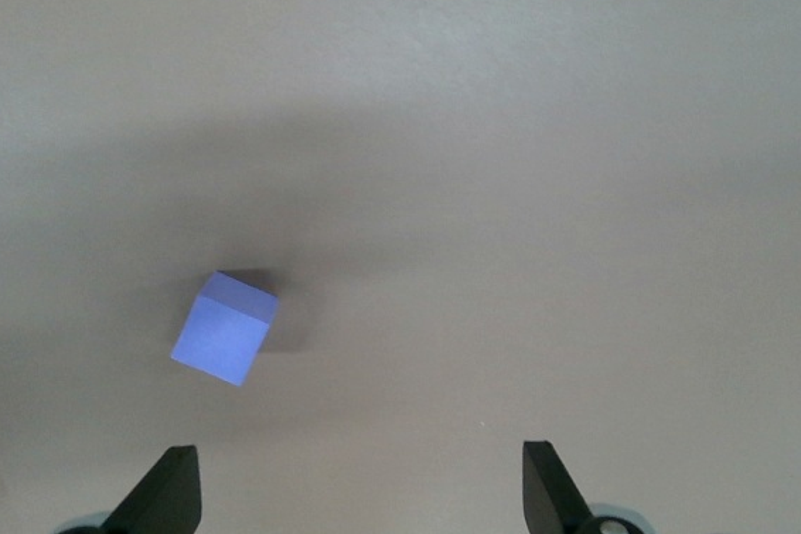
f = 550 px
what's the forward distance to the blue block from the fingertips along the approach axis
263 millimetres.
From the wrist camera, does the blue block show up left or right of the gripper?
Left.
